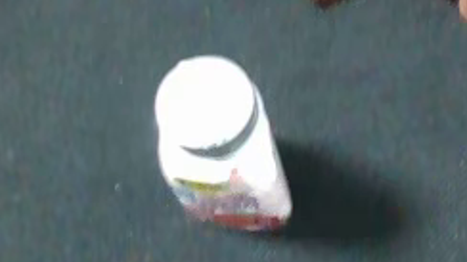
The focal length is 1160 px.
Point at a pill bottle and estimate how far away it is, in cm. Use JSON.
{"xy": [221, 163], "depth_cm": 36.6}
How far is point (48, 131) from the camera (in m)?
0.458
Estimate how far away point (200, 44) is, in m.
0.463
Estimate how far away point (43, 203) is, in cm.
44.7
